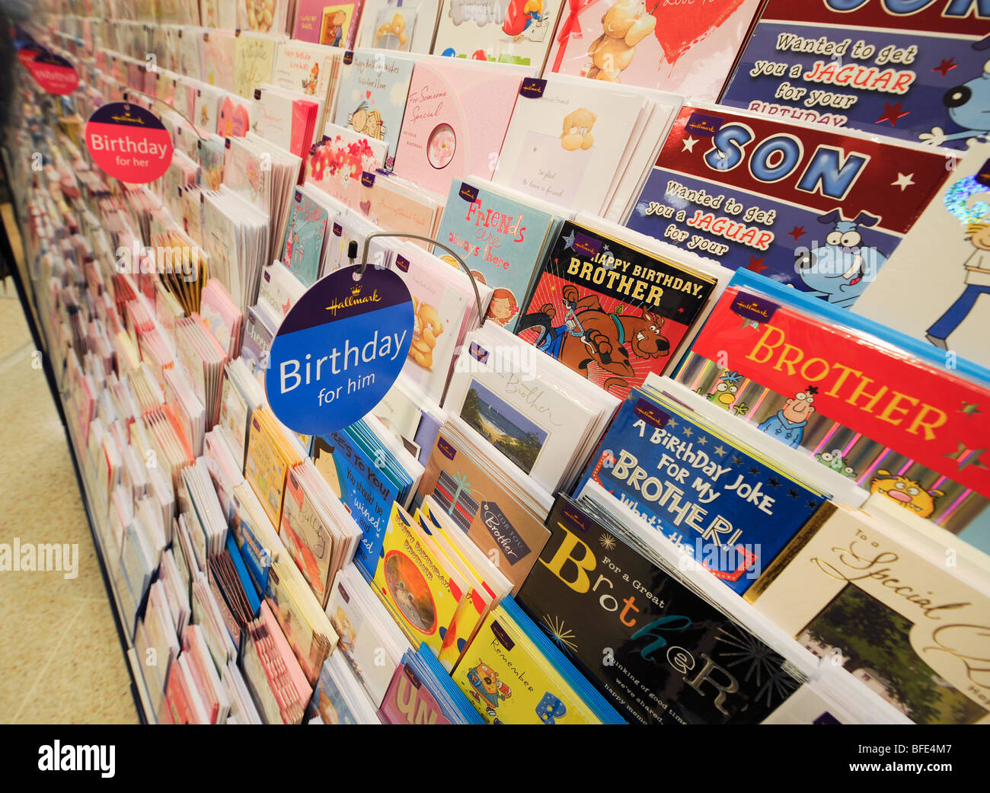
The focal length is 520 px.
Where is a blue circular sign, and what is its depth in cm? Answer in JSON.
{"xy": [339, 350], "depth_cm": 41.5}
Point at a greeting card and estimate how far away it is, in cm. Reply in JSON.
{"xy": [455, 121], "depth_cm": 48.6}
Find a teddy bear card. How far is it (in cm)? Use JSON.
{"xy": [525, 676], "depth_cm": 43.2}
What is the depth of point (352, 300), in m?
0.403
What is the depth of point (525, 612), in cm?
45.0
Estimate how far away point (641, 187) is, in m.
0.386
